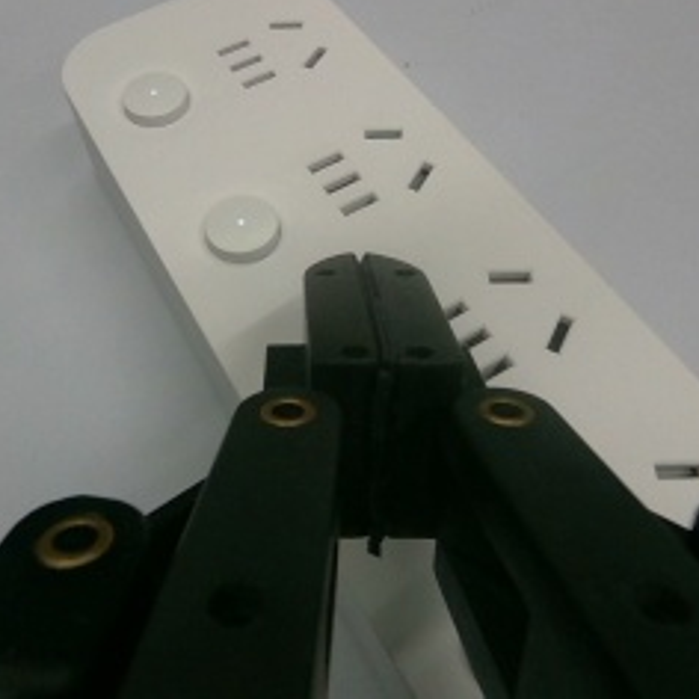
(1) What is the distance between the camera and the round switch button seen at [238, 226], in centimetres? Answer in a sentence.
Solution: The depth of the round switch button seen at [238, 226] is 12.2 cm.
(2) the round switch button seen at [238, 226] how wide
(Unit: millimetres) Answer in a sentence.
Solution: From the image, the width of the round switch button seen at [238, 226] is estimated at 14 mm.
